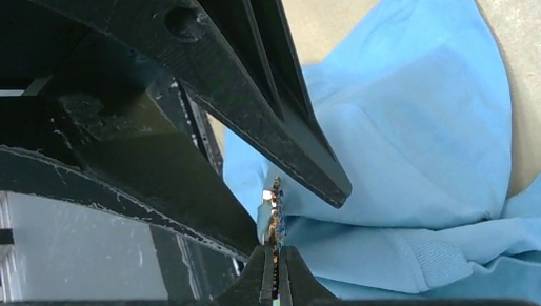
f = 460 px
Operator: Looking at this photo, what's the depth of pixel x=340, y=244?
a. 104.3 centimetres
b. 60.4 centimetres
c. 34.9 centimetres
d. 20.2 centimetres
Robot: d
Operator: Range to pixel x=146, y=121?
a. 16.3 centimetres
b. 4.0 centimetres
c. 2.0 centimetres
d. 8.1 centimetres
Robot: a
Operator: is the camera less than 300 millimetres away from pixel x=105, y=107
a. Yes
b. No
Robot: a
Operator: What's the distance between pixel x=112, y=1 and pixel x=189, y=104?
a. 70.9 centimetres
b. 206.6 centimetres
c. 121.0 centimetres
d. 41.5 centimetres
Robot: d
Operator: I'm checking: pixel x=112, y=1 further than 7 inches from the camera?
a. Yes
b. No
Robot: b
